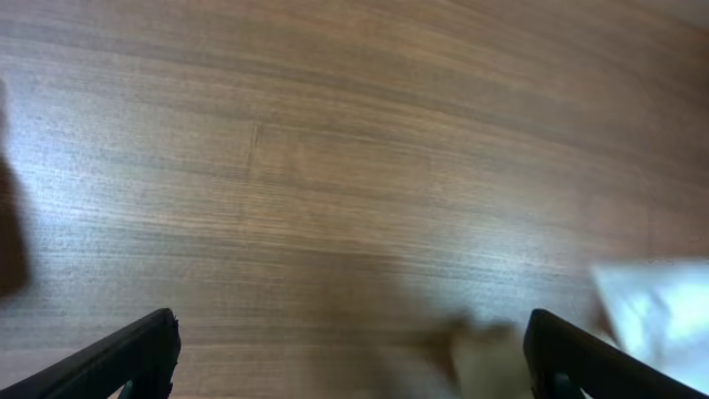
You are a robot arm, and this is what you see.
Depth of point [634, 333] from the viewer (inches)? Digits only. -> 16.1
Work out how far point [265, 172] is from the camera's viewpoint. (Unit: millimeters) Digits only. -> 311
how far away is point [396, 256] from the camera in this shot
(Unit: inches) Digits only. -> 13.2
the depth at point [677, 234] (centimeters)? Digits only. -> 45.7
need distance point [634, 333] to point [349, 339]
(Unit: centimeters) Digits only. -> 34.2
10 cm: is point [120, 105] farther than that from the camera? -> yes
